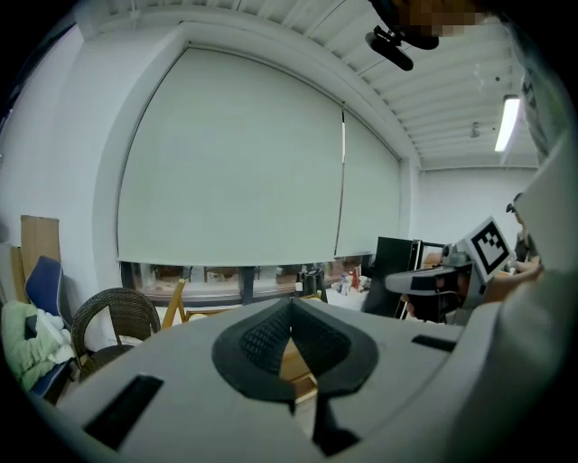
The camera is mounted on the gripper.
Work out how far point [265, 274] is from the camera's viewpoint. (in metres) Just the number.

1.38

How far away does point [257, 123] sit from the point where this was shot? (in metres) Just the number.

0.85

I'm trying to figure out how much farther back point [378, 289] is than point [323, 297]. Any idea? (in metres) Just the number.

0.17

does point [388, 203] sit closer to the lens than point [369, 128] does

no

please estimate depth for point [345, 289]
(in metres) Just the number.

1.36

Tell me the distance between point [257, 123] and point [345, 289]. (in metres) Just the number.

1.75

